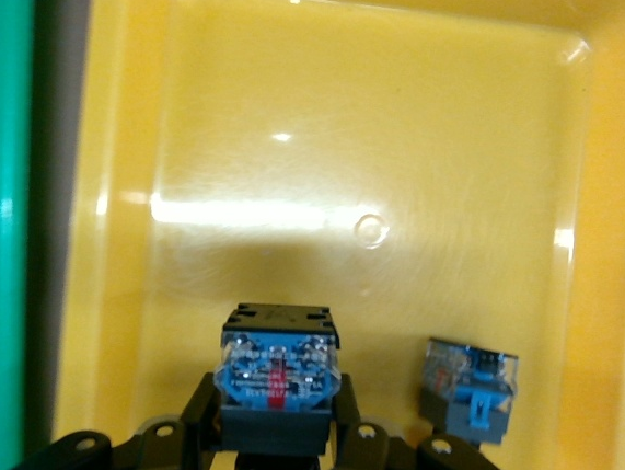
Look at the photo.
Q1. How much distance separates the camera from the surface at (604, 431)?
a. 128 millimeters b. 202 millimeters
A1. b.

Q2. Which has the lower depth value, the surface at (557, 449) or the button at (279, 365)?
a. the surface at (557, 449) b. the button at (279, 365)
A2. b.

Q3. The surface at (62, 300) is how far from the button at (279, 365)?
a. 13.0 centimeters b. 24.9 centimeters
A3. a.

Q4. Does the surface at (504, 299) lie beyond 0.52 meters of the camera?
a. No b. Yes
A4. a.

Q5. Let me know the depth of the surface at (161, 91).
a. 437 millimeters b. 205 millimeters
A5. b.

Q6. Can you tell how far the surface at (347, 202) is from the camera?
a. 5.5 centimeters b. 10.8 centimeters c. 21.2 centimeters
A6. c.

